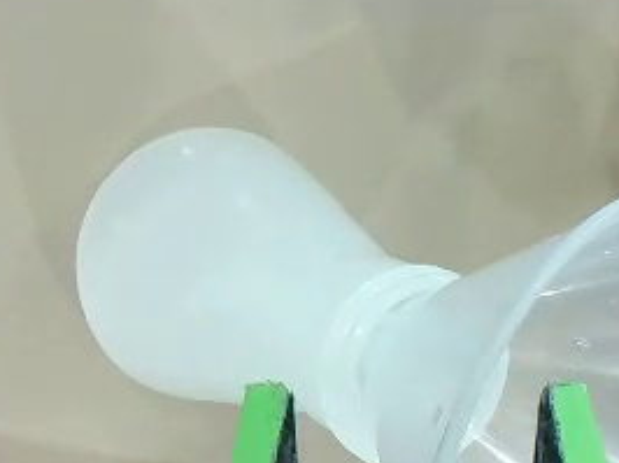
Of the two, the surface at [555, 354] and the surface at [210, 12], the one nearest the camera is the surface at [555, 354].
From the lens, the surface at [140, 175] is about 320 millimeters away.
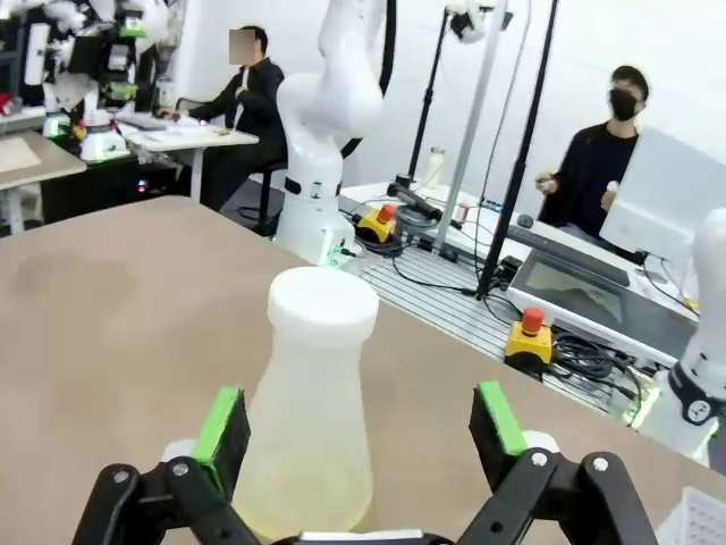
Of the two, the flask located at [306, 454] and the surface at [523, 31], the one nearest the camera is the flask located at [306, 454].
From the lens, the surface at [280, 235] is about 850 millimeters away.
